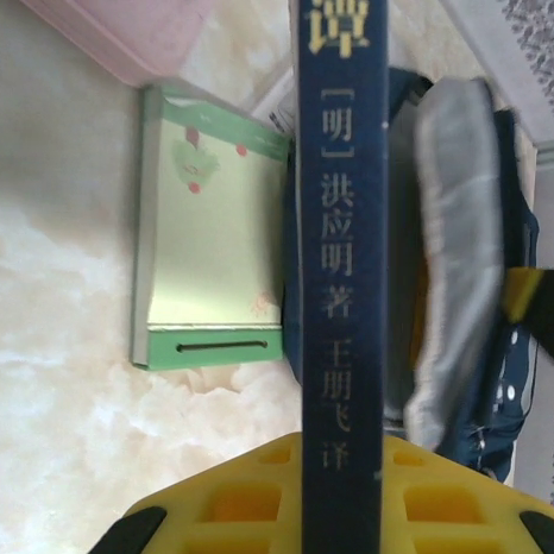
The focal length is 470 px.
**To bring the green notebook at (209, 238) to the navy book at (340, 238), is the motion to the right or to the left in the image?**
Right

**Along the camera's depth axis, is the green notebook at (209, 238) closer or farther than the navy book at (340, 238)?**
Farther

